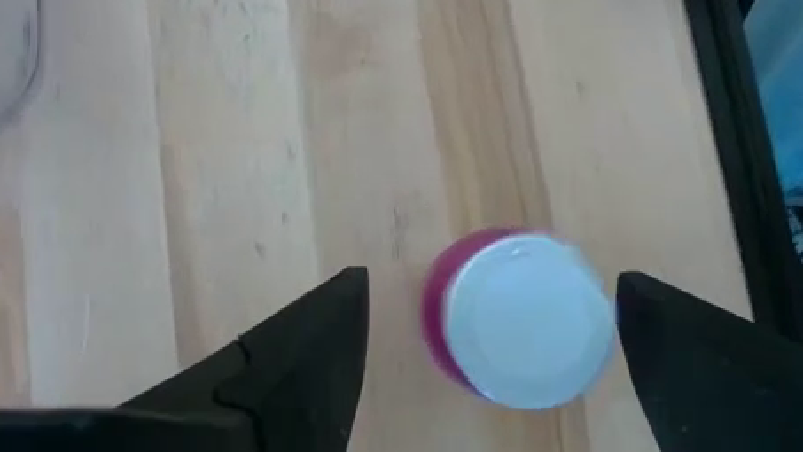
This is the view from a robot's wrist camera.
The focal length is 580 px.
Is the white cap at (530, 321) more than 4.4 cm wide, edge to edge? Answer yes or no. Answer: No
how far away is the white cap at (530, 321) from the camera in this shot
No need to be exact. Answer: Close to 9 cm.
